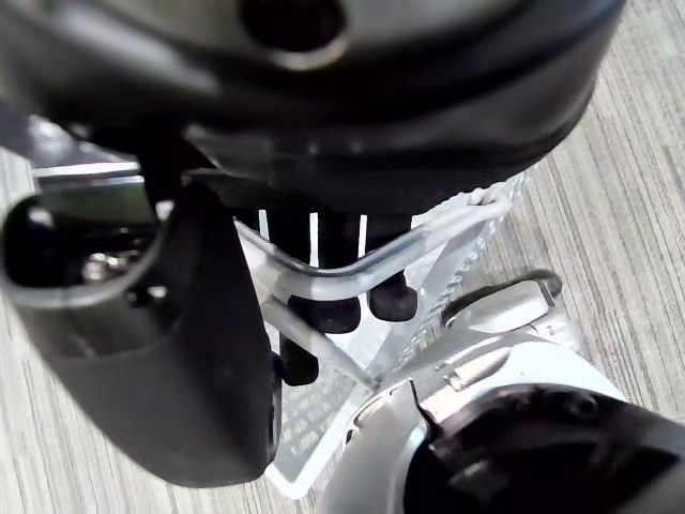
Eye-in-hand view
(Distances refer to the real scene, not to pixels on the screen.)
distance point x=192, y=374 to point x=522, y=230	22 in
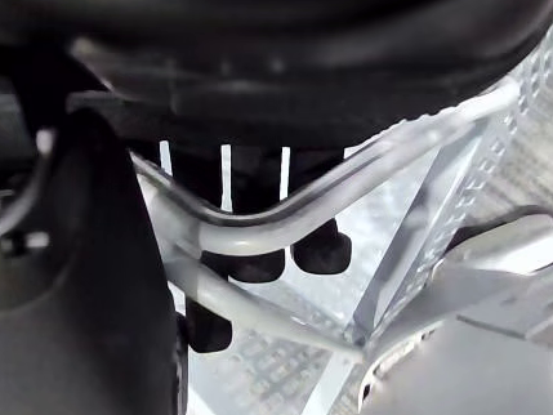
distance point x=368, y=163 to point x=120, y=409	3 in
